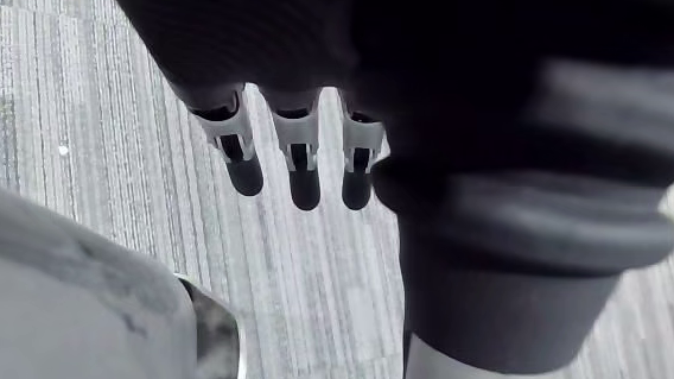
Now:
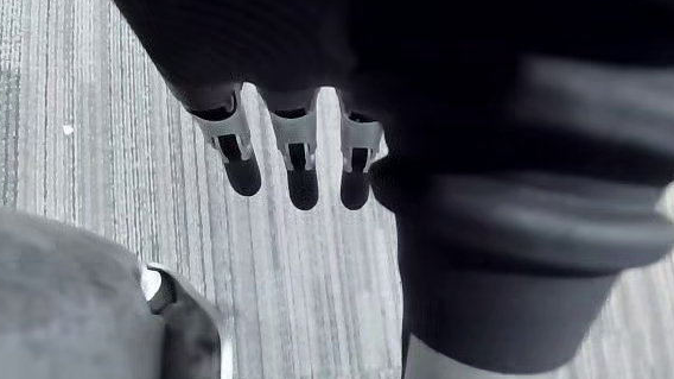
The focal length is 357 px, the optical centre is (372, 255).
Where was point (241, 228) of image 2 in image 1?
[234, 233]
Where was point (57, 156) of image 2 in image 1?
[55, 176]
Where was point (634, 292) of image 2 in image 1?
hidden
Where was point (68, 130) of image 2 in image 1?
[63, 150]
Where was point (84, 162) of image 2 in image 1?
[81, 180]
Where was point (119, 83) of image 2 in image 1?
[108, 102]
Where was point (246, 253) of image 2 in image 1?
[240, 257]
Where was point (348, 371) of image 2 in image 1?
[343, 362]
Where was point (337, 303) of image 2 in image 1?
[330, 299]
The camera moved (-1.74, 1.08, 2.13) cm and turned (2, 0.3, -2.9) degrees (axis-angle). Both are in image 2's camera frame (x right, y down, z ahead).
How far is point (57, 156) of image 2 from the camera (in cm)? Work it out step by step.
In image 1: (55, 176)
Lens distortion: small
Corrected for the turn = (55, 176) rotated by (-2, -0.3, 2.9) degrees = (58, 173)
Parallax in y = 173 - 156 = 17 px
Pixels from centre = 173 - 255 = -82 px
Depth = (focal length × move down - pixels from centre × move ahead) / parallax = (357 × 1.08 - (-82) × 2.13) / 17 = (385.56 - (-174.66)) / 17 = 560.22 / 17 = 33.0 cm
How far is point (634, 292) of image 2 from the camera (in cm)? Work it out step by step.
In image 1: hidden, so can't triangulate
Estimated depth ≈ 81.2 cm
